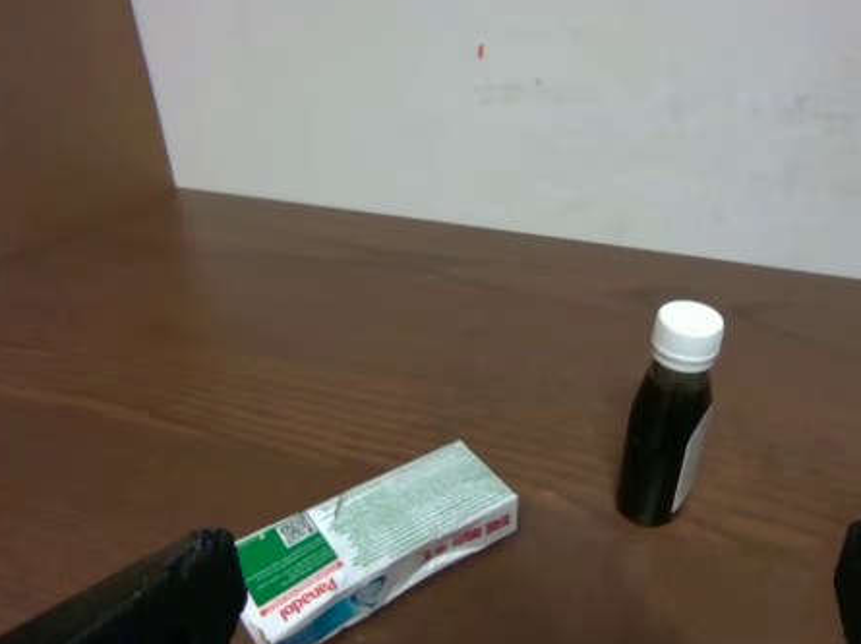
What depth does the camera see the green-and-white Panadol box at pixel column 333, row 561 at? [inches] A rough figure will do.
10 in from the camera.
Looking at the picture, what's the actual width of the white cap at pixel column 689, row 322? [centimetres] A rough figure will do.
Best guess: 3 cm.
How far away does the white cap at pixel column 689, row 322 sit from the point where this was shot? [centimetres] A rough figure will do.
Around 27 cm.
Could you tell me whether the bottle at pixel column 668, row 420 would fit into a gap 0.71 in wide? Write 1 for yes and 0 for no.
0
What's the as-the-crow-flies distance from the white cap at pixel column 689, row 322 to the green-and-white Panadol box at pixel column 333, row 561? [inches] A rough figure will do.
Best guess: 7 in.
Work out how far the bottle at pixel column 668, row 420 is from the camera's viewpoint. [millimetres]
Approximately 287 mm.
